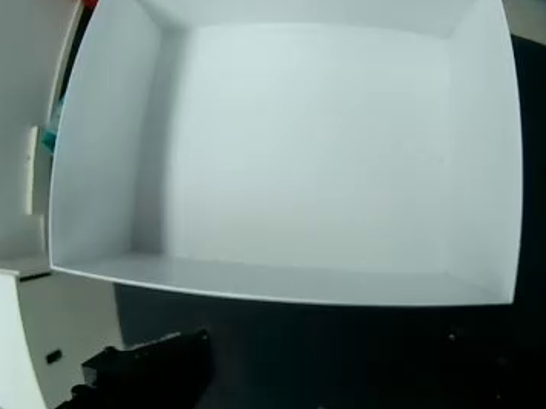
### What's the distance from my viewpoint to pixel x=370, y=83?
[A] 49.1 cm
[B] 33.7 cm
B

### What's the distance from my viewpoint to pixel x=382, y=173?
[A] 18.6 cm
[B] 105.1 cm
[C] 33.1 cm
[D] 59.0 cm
C

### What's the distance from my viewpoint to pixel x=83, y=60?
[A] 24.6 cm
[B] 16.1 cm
A

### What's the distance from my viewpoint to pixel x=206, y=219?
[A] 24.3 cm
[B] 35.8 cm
B

